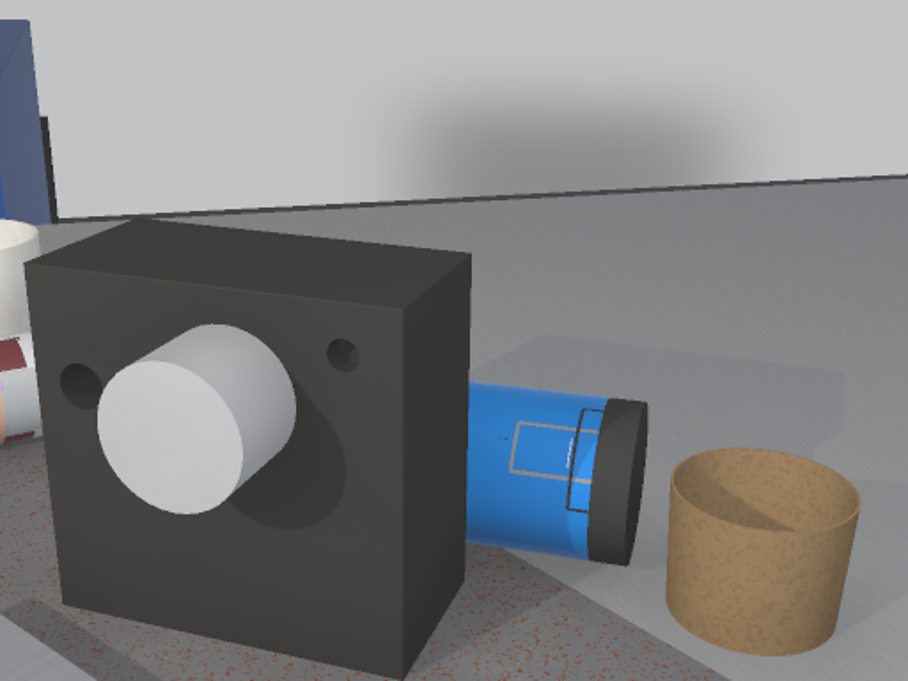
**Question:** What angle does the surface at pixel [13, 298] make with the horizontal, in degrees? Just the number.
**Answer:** 88

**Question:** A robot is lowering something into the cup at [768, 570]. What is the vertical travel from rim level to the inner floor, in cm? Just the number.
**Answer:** 4.7

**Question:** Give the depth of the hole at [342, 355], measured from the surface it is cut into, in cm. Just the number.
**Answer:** 0.9

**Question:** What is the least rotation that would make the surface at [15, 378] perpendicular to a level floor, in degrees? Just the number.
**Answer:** 31

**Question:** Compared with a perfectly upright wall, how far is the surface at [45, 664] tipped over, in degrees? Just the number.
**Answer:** 90

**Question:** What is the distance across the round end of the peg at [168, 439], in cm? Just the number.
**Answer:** 5.2

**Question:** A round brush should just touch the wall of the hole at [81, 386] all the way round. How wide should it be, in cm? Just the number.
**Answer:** 1.8

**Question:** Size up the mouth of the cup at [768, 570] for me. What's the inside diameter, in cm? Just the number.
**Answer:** 6.8

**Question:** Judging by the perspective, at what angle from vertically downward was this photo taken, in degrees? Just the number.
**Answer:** 70

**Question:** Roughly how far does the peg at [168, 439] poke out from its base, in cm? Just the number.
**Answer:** 3.7

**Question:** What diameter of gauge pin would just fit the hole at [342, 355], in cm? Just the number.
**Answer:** 1.2

